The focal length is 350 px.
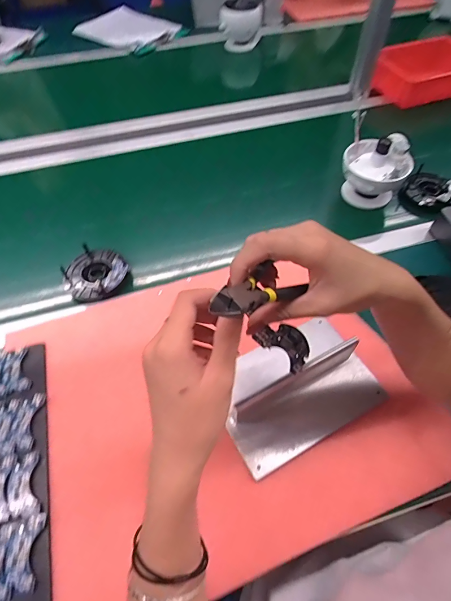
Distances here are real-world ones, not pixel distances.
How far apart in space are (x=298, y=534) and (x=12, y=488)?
32.4cm

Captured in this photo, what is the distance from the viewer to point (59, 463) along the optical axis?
0.419 meters

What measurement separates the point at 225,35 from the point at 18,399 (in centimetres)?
115.9

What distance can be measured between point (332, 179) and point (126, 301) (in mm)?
545

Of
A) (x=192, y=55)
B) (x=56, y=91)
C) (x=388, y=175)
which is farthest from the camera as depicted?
(x=56, y=91)

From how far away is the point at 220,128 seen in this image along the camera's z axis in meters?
0.855

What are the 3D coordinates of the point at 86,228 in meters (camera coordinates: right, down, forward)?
(-0.365, -0.190, 0.928)

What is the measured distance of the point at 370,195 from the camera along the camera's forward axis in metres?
0.667

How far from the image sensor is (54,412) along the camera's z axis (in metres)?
0.452

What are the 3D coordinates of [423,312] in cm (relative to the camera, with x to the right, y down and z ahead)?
(16.8, 1.0, 30.0)

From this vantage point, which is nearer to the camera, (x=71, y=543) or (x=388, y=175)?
(x=71, y=543)

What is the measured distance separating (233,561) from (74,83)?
5.458ft

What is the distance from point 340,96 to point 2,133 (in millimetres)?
1519

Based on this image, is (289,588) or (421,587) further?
(289,588)

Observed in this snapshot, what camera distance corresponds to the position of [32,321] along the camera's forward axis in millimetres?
542

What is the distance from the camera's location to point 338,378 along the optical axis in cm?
46.8

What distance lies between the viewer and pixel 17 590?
13.71 inches

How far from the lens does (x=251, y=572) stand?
36.9 centimetres

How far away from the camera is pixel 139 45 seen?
1.092 m

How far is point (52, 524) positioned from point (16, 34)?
1.426m

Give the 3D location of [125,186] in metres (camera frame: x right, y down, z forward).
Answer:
(-0.240, -0.274, 0.848)

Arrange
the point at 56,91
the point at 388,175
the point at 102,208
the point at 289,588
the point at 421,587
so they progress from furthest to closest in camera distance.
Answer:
the point at 56,91 > the point at 102,208 > the point at 388,175 > the point at 289,588 > the point at 421,587

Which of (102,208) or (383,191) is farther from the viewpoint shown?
(102,208)
